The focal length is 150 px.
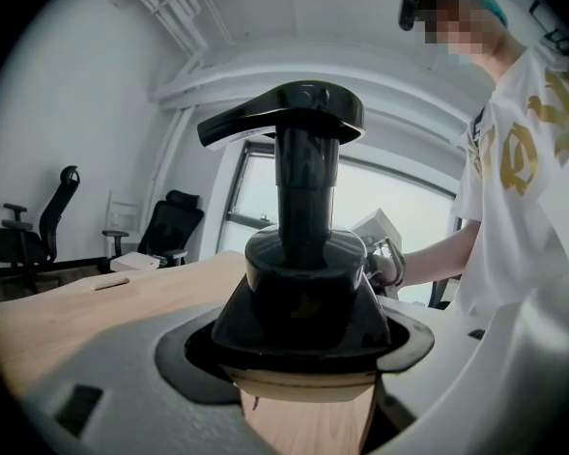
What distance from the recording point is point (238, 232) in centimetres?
159.7

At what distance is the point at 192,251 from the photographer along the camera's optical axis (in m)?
1.35

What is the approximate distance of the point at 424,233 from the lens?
113.1cm

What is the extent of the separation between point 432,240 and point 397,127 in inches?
46.87

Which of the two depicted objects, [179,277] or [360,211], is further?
[360,211]

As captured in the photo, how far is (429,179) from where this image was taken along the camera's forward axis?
3.364 feet

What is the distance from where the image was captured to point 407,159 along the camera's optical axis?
921 mm

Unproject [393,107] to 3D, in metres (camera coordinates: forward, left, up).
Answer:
(0.681, -0.747, 0.848)

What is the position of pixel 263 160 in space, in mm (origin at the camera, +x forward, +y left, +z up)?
(1545, 244, 745)

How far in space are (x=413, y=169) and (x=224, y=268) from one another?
1686 millimetres

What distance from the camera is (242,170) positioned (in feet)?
5.11

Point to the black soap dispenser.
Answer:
(305, 259)

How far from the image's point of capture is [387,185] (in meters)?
1.23

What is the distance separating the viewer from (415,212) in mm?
1155

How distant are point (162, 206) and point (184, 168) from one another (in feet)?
1.68

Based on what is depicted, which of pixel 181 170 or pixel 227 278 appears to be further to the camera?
pixel 181 170

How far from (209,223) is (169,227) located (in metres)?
0.37

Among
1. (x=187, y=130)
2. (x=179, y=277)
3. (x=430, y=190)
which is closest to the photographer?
(x=179, y=277)
